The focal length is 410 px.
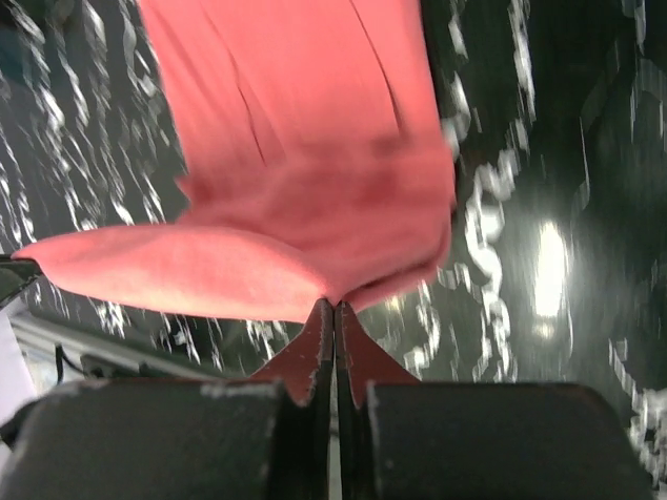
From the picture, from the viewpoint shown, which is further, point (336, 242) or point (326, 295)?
point (336, 242)

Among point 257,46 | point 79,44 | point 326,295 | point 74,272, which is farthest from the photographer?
point 79,44

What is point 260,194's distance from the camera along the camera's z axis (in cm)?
33.5

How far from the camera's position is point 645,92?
0.713 ft

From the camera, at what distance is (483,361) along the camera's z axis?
31.4cm

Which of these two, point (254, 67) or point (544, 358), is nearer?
point (544, 358)

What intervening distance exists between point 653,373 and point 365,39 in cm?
28.6

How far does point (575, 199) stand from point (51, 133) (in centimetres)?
54.1

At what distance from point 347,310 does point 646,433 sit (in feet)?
0.900

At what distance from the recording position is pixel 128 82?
39.5cm

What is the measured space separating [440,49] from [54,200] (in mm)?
503

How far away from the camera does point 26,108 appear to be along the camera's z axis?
1.600 feet

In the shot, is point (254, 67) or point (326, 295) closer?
point (326, 295)

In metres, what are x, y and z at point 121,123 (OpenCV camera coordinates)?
(-0.215, -0.128, 0.419)

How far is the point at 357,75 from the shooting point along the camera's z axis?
28.0 centimetres

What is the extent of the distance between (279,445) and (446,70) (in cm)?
26.9

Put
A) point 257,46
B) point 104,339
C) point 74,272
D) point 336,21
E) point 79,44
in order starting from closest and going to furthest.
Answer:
point 74,272
point 336,21
point 257,46
point 79,44
point 104,339

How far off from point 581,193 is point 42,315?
0.746m

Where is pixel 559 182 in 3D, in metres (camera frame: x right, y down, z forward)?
(0.139, -0.042, 0.250)

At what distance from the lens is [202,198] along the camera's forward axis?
376mm

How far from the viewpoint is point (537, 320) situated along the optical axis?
0.284m

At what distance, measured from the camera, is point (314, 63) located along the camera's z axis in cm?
29.0

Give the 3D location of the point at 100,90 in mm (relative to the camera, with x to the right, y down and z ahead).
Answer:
(-235, -161, 417)
